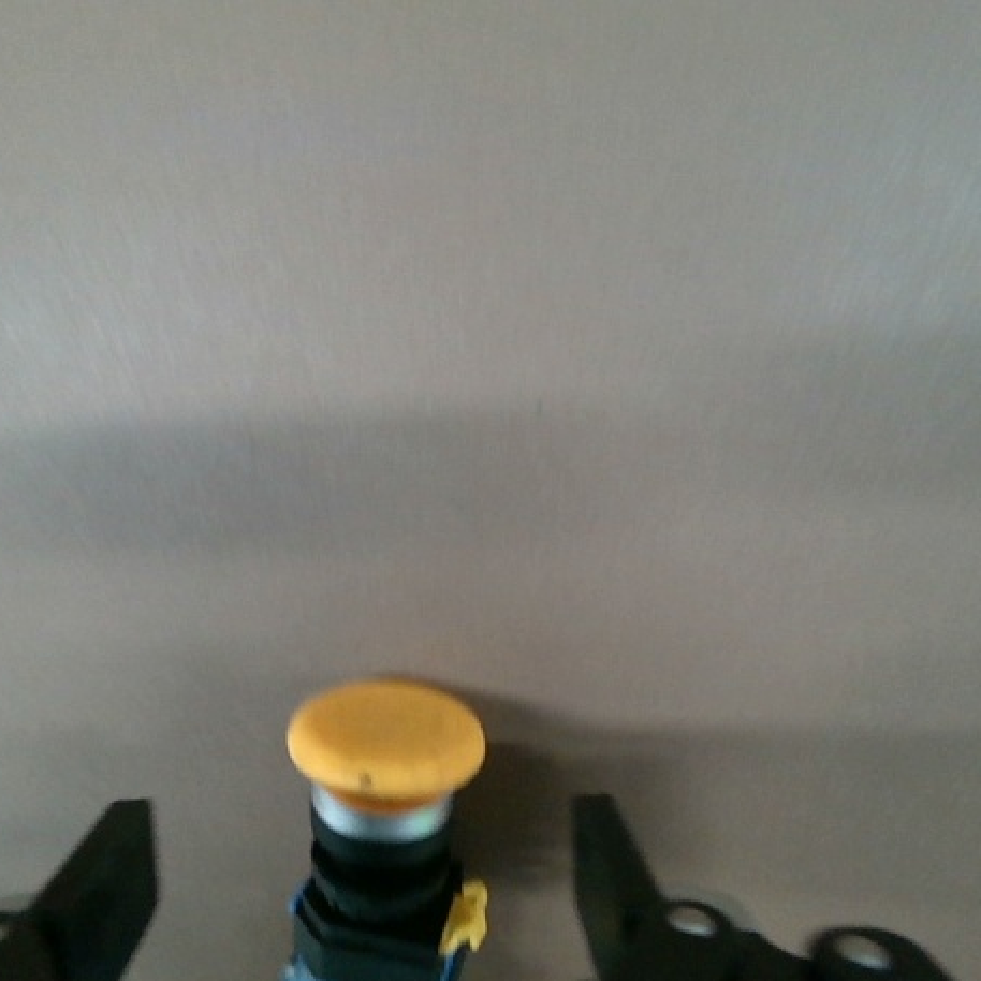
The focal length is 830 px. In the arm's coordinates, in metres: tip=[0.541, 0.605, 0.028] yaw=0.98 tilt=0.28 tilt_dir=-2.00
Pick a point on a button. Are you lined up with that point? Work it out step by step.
Button: at (383, 829)
Spot straight below the gripper: (364, 820)
Error right in the image: about 0.008 m
Error up in the image: about 0.006 m
Image right, in the arm's axes = (cos(yaw), sin(yaw)) = (cos(0.98), sin(0.98)) = (0.557, 0.830)
Image up, in the arm's axes = (-sin(yaw), cos(yaw)) = (-0.830, 0.557)
Move = error right * image right + error up * image up = 0.008 * (0.557, 0.830) + 0.006 * (-0.830, 0.557) = (-0.001, 0.010) m
Goal = tip + move = (0.541, 0.605) + (-0.001, 0.010) = (0.540, 0.615) m
Length of the move = sqrt((-0.001)^2 + 0.010^2) = 0.010 m
Lined up (within 0.02 m)? 0.010 < 0.02, so yes
